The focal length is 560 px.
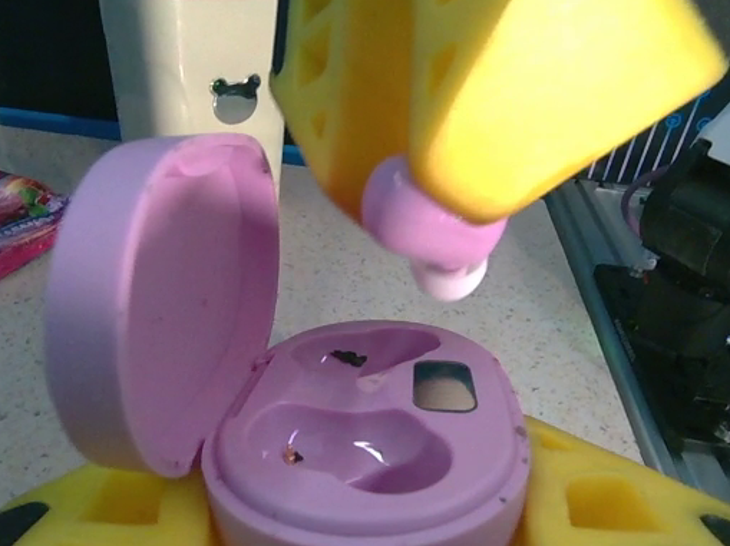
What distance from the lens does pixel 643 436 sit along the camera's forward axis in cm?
35.5

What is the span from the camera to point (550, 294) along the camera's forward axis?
0.475 m

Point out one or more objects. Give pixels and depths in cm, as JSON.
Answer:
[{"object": "open purple case", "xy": [377, 442], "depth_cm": 7.1}]

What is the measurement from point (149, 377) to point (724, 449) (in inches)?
15.26

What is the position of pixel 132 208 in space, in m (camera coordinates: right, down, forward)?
(-0.022, -0.006, 0.052)

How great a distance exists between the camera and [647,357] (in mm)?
407

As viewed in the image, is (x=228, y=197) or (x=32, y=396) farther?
(x=32, y=396)

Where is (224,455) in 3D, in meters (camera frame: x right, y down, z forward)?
(-0.015, 0.020, 0.062)

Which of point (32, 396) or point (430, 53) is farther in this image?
point (32, 396)

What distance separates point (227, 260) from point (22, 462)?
0.924 ft

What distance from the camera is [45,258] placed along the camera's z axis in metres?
0.441

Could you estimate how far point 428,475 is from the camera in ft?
0.214

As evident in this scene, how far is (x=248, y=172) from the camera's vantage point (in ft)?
0.286

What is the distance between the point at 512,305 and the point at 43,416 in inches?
13.29

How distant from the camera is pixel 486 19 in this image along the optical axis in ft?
0.199

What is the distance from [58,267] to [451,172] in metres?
0.044

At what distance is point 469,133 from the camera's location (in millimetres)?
66
